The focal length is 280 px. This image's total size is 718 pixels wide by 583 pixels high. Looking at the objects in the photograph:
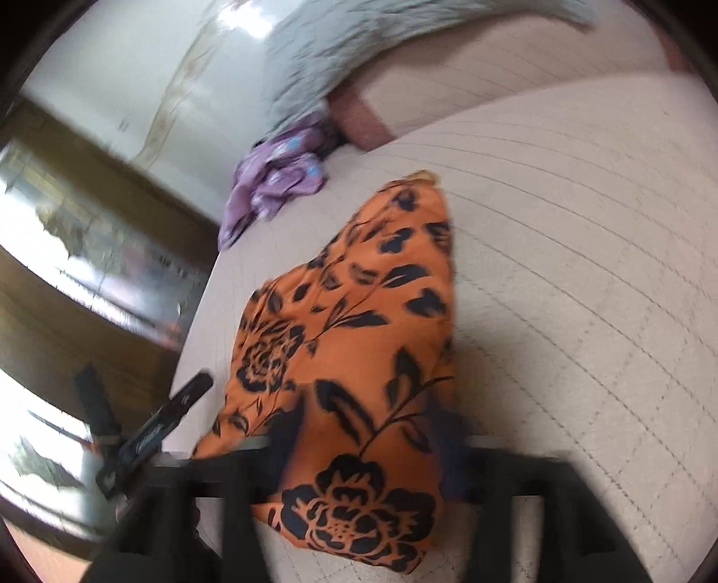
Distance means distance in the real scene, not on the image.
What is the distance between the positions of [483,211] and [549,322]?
0.120 meters

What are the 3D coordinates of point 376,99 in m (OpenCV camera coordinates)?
(0.023, -0.376, 0.372)

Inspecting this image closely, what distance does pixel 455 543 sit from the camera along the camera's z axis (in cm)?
11.3

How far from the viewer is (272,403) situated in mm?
189

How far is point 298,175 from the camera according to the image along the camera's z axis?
1.500ft

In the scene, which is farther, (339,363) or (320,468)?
(339,363)

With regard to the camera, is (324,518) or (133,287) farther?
(133,287)

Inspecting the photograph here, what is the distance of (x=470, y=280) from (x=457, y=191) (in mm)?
112

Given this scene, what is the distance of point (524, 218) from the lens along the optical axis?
7.30 inches

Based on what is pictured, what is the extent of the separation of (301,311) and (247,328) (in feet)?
0.220

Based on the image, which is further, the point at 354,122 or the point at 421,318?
the point at 354,122

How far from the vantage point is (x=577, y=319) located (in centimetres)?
13.2

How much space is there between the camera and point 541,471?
0.199ft

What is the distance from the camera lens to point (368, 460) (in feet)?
0.406

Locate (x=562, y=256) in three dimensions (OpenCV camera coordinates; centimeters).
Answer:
(13.9, -4.1, 15.3)

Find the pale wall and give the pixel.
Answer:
(242, 22)

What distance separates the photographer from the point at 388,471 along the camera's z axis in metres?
0.119

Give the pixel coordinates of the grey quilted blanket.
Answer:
(359,40)

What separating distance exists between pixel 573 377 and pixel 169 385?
1.131 meters
